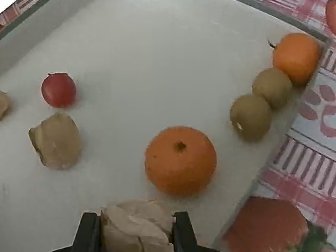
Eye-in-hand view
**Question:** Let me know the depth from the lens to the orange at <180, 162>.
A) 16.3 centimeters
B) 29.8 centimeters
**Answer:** A)

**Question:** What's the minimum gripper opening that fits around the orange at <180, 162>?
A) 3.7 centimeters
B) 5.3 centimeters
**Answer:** A)

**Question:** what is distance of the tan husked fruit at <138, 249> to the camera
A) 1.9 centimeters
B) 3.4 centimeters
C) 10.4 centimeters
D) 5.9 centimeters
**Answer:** C)

